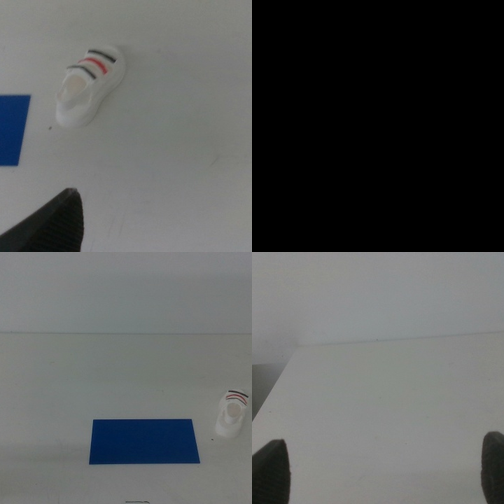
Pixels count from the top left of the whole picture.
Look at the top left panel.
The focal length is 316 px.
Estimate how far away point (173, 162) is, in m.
0.395
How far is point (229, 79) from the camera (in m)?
0.444
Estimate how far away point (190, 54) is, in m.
0.465
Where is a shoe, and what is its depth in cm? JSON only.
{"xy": [89, 94], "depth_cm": 41.8}
